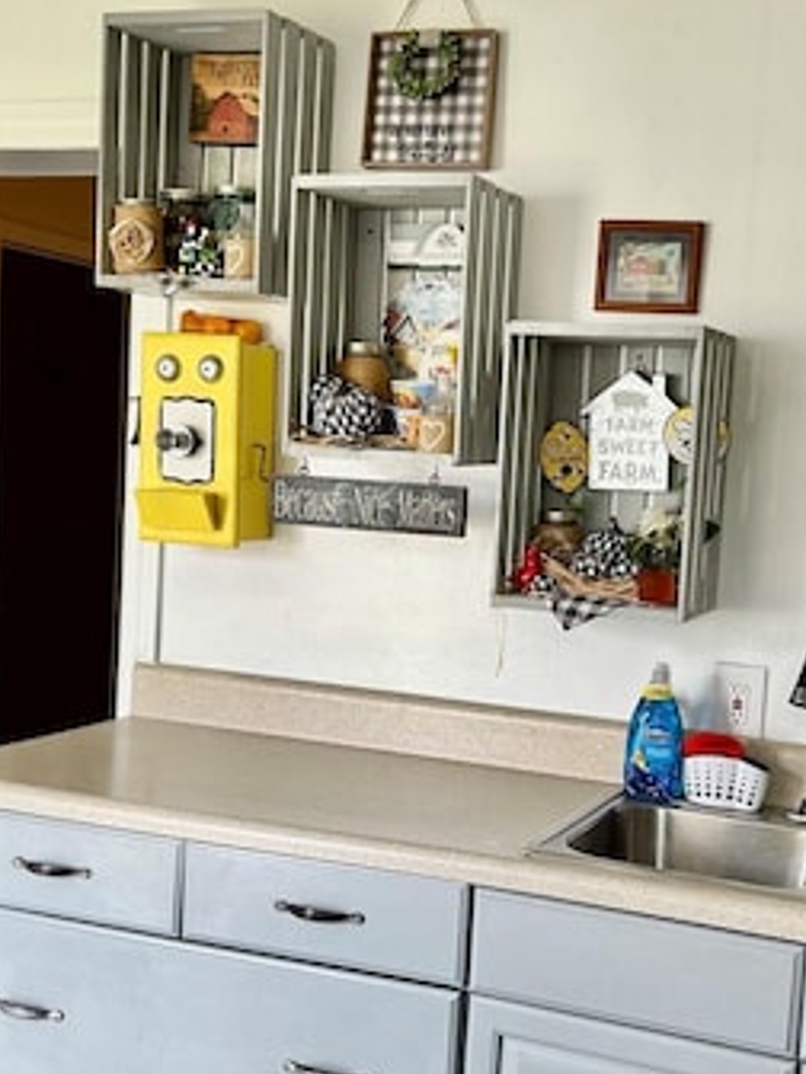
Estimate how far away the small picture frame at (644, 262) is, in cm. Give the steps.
Endpoints: (596, 267), (702, 267)
Physical size ≈ 17.6 cm
Size in pixels = 702 − 596 = 106 px
Focal length ≈ 1490 px
Depth = focal length × physical size ÷ size in pixels = 1490 × 17.6 ÷ 106 = 247.4 cm
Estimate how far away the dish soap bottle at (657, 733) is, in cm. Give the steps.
Endpoints: (658, 662), (655, 802)
Physical size ≈ 22.2 cm
Size in pixels = √((658 − 655)² + (802 − 662)²) = 140 px
Depth = focal length × physical size ÷ size in pixels = 1490 × 22.2 ÷ 140 = 236.3 cm
